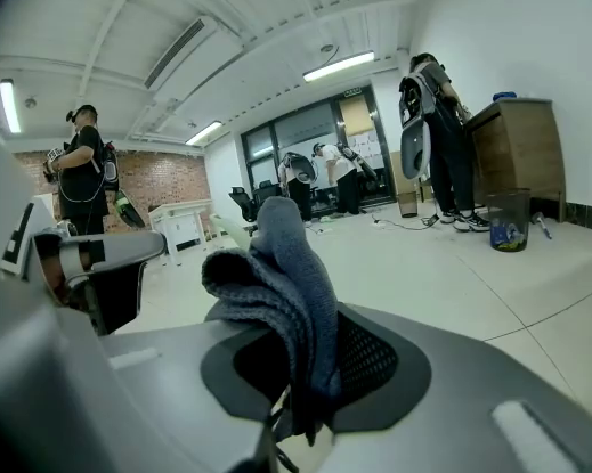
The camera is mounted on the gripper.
### Guess how far the spot at x=259, y=172 is from the lens. Roughly is fine.
It's 4.4 meters away.

### Which is farther out, the spot at x=253, y=208 or the spot at x=372, y=225?
Looks like the spot at x=253, y=208.

### Estimate the distance from the camera to the spot at x=429, y=189. Roughly is fine.
2.4 meters from the camera.

### What is the depth separation between the spot at x=408, y=237 and the spot at x=267, y=133, the farther of the two? Roughly is fine.
Something like 3.1 meters.

### Compute the depth of the spot at x=420, y=301 in camera coordinates. Roughly is fine.
The camera is 0.4 meters from the spot at x=420, y=301.

### Find the real distance, not the image one, between the spot at x=429, y=189 and the spot at x=253, y=208. Roughly is fine.
3.2 meters

### Work out how far the spot at x=420, y=301 is from the spot at x=267, y=133. Roughly is fine.
That's roughly 4.8 meters.

